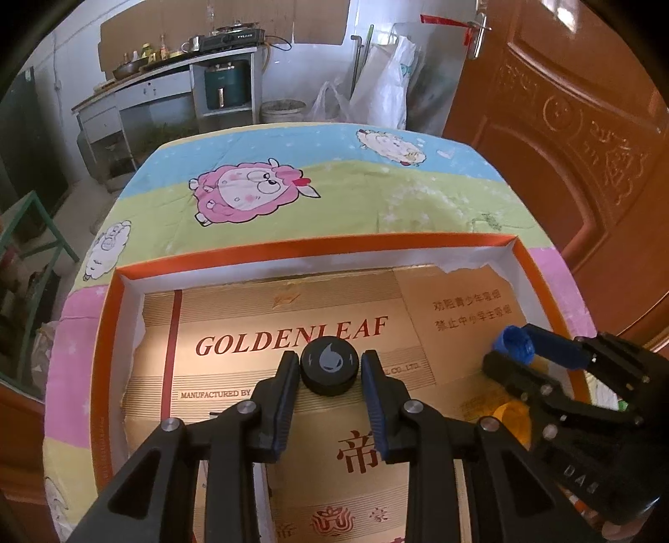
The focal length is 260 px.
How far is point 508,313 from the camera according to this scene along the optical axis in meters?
0.158

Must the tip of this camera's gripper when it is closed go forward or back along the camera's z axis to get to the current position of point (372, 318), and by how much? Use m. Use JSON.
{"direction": "forward", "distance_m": 0.020}

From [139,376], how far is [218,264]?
0.085m

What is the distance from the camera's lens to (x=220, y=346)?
0.133 meters

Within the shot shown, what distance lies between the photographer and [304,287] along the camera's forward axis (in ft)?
0.522

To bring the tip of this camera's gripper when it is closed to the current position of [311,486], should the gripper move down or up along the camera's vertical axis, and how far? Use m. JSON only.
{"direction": "down", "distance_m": 0.058}

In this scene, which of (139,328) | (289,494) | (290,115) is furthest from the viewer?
(290,115)

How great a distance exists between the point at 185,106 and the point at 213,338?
1.729m

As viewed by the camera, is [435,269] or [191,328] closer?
[191,328]

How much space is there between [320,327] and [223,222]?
12.3 centimetres

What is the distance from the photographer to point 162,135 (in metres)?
1.145

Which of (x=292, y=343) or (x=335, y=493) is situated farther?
(x=292, y=343)

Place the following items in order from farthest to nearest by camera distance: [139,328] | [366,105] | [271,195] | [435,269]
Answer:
[366,105] > [271,195] > [435,269] > [139,328]

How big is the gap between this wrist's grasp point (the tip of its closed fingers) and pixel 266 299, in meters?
0.054

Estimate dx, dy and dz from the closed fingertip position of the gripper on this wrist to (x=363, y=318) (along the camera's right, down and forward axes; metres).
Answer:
(0.018, -0.019, 0.019)

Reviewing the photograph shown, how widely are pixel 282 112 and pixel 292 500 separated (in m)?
1.623

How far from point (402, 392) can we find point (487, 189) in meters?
0.310

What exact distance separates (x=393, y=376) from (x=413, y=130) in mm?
1406

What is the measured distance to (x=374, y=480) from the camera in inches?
3.91

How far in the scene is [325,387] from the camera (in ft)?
0.370

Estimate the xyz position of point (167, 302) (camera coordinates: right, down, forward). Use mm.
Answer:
(-109, 7, 144)

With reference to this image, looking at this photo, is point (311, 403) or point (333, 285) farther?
point (333, 285)

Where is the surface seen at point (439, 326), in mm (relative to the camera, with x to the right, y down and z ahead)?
(67, 22, 150)

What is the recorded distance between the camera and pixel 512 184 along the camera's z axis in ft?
1.657

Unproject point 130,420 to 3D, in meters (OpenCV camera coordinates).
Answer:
(-0.114, 0.073, 0.097)

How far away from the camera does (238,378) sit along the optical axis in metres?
0.123

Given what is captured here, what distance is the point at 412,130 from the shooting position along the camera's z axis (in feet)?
3.702
